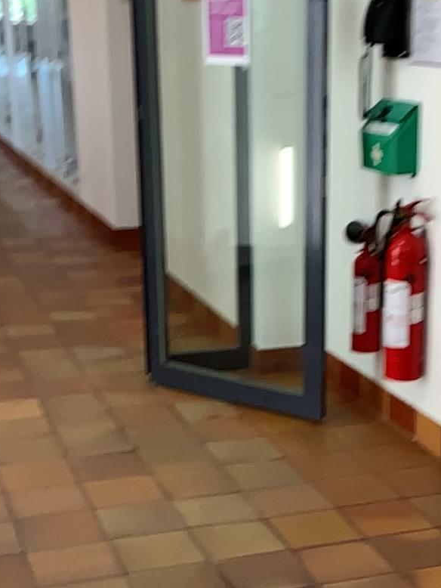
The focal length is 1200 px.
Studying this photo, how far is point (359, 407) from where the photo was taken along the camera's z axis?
4714mm

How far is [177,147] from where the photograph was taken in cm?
498

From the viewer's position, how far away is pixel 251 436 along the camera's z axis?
14.6 ft

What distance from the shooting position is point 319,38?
4364 mm

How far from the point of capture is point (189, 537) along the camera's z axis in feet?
11.9
